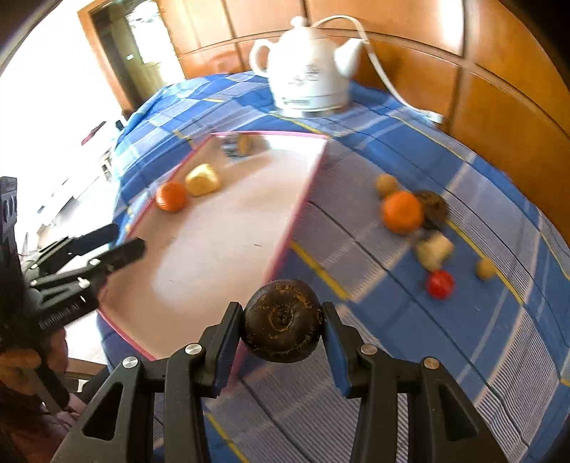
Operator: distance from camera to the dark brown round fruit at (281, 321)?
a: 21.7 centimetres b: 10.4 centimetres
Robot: b
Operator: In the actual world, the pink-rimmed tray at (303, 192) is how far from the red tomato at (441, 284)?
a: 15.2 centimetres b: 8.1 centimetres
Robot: a
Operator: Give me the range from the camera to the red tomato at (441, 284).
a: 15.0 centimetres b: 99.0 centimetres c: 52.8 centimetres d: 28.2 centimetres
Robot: a
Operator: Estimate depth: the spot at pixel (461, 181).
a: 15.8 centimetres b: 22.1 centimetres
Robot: b
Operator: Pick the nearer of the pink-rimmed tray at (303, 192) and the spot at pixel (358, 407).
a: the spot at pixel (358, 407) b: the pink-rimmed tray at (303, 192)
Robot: a
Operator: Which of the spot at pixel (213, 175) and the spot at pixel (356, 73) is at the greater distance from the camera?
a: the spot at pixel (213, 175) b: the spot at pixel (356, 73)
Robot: b
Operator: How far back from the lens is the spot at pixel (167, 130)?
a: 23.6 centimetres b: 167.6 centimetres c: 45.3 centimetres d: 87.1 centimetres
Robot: c
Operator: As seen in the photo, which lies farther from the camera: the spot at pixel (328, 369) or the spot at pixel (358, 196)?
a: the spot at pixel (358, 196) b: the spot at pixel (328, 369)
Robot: a
